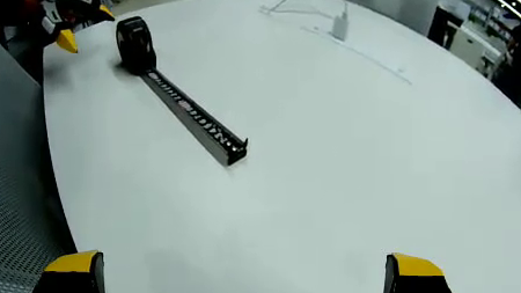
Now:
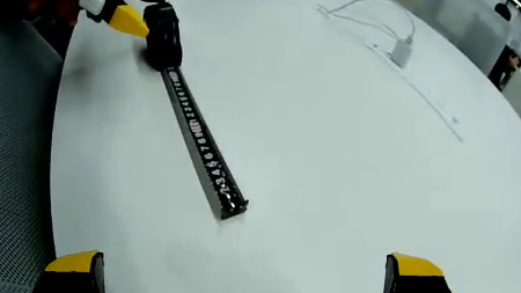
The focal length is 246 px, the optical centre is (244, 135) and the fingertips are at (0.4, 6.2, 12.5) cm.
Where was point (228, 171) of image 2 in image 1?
[223, 126]
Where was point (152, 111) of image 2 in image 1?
[139, 104]
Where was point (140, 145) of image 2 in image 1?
[137, 129]
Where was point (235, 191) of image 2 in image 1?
[233, 139]
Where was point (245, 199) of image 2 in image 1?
[243, 141]
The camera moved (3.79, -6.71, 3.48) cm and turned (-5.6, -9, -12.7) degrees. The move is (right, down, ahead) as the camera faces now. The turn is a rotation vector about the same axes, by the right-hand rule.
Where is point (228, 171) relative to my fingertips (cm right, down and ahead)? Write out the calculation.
Same point in image 1: (223, 126)
Lens distortion: small
With the camera's turn undone = (223, 126) rotated by (5.6, 9, 12.7) degrees = (267, 102)
Parallax in y = 102 − 171 = -69 px
Pixels from centre = 102 − 135 = -33 px
Depth = (focal length × move down − pixels from centre × move ahead) / parallax = (246 × (-6.71) − (-33) × 3.48) / (-69) = (-1650.66 − (-114.84)) / (-69) = -1535.82 / (-69) = 22.3 cm
Right of the camera = (x − centre x) × depth / focal length = (228 − 244) × 22.3 / 246 = -1.5 cm
Down from the camera = (y − centre y) × depth / focal length = (171 − 135) × 22.3 / 246 = 3.3 cm
Offset = (right, down, depth) − fingertips = (-1.5, 3.3, 22.3) − (0.4, 6.2, 12.5) = (-1.9, -2.9, 9.8) cm
Between the fingers? no
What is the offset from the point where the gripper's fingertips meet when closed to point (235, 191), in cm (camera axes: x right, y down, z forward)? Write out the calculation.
Same point in image 1: (233, 139)
Lens distortion: small
With the camera's turn undone = (233, 139) rotated by (5.6, 9, 12.7) degrees = (274, 117)
Parallax in y = 117 − 191 = -74 px
Pixels from centre = 117 − 135 = -18 px
Depth = (focal length × move down − pixels from centre × move ahead) / parallax = (246 × (-6.71) − (-18) × 3.48) / (-74) = (-1650.66 − (-62.64)) / (-74) = -1588.02 / (-74) = 21.5 cm
Right of the camera = (x − centre x) × depth / focal length = (235 − 244) × 21.5 / 246 = -0.8 cm
Down from the camera = (y − centre y) × depth / focal length = (191 − 135) × 21.5 / 246 = 4.9 cm
Offset = (right, down, depth) − fingertips = (-0.8, 4.9, 21.5) − (0.4, 6.2, 12.5) = (-1.2, -1.3, 9.0) cm
Between the fingers? no
